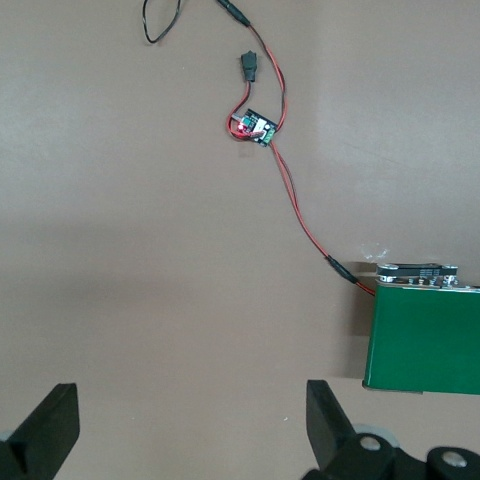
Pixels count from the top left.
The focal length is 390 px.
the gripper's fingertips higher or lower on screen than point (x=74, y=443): Higher.
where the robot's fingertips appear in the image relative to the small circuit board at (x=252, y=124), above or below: Below.
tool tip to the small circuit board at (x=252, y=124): 44.8 cm.
